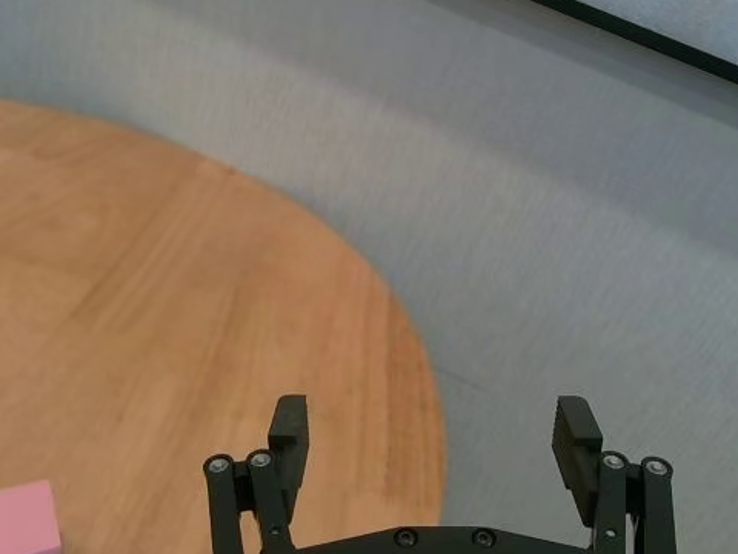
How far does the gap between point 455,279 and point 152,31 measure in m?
0.366

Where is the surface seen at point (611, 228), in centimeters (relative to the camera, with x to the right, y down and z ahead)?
(20.9, -4.2, 51.5)

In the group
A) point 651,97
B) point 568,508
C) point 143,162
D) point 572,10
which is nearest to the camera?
point 572,10

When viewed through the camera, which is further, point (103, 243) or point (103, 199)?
point (103, 199)

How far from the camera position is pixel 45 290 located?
0.371 meters

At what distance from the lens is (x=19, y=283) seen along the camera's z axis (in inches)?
14.55

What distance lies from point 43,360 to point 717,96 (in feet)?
1.605

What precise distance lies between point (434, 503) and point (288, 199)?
0.337 metres

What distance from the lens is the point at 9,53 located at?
616 millimetres

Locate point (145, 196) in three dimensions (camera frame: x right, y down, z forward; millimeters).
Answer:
(-183, -67, 501)

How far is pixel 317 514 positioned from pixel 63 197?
0.314 m

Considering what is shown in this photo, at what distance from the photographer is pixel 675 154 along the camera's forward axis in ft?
1.553

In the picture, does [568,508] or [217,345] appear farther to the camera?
[568,508]

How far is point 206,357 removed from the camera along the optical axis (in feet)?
1.201

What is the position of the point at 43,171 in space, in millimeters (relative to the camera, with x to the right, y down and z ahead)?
(-257, -84, 484)

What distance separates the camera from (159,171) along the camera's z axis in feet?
1.778

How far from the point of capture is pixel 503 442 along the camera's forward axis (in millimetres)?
645

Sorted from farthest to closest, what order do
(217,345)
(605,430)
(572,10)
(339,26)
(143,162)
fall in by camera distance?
1. (605,430)
2. (143,162)
3. (339,26)
4. (572,10)
5. (217,345)

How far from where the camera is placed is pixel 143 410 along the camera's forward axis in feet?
1.049

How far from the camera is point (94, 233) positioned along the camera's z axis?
0.436 metres

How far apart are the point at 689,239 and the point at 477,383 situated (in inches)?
9.68

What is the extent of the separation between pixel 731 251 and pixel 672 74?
158mm

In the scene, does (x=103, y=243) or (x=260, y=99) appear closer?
(x=103, y=243)
